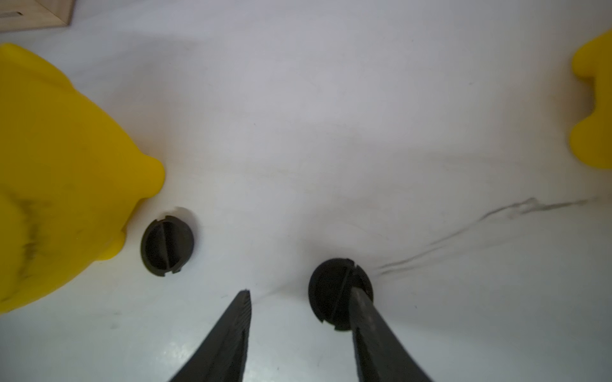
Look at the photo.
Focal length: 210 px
Need the left-right offset of the loose black plug near column 333, row 291 wrt the fingertips. Tell me briefly. My estimate is 0.019 meters right.
Depth reading at the loose black plug near column 333, row 291? Tell me briefly. 0.120 meters, roughly.
